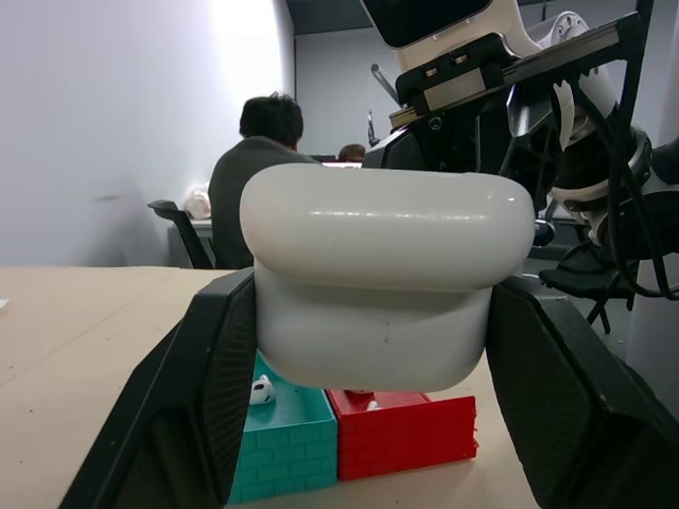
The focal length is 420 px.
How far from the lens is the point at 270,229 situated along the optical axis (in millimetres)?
76

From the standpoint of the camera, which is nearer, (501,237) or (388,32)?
(501,237)

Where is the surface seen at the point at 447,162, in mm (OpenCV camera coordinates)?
(42, -37, 161)

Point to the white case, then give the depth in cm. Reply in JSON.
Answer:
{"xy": [383, 276], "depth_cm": 7.7}

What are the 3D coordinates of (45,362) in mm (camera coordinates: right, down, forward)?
(-249, 90, 347)

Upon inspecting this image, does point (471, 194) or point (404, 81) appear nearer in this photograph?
point (471, 194)

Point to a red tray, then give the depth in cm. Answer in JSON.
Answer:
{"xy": [404, 428], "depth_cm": 22.7}

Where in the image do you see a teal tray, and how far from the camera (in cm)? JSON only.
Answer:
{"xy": [286, 439], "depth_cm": 20.8}

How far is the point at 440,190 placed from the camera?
7.8 cm

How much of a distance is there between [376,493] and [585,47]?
216 millimetres

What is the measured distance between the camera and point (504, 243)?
7.4 centimetres

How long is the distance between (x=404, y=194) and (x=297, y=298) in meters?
0.030

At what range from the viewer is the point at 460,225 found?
0.243ft

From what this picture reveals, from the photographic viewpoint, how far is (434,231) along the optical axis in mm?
74

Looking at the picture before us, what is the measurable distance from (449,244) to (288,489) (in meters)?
0.187

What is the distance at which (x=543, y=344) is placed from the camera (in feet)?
0.226

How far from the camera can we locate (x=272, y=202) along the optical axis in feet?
0.253

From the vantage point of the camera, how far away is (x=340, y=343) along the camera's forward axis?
8.6 cm

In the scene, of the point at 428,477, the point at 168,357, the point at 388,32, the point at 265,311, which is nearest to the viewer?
the point at 168,357

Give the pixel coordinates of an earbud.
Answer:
(259, 392)

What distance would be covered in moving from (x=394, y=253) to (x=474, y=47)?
4.01 inches
